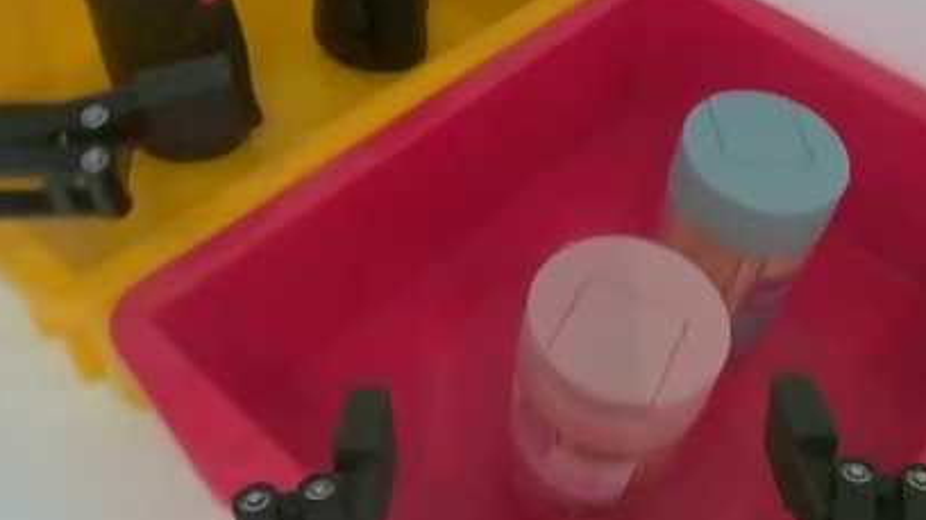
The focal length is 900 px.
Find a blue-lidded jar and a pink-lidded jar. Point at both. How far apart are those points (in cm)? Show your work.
Blue-lidded jar: at (761, 175), depth ≈ 24.6 cm
Pink-lidded jar: at (620, 346), depth ≈ 20.3 cm
Difference in the image plane ≈ 5.8 cm
Depth difference = 24.6 − 20.3 = 4.3 cm
Total distance = √(difference in the image plane² + depth difference²) = √(5.8² + 4.3²) = 7.2 cm
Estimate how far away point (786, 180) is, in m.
0.24
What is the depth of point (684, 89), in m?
0.35
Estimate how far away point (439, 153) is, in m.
0.27
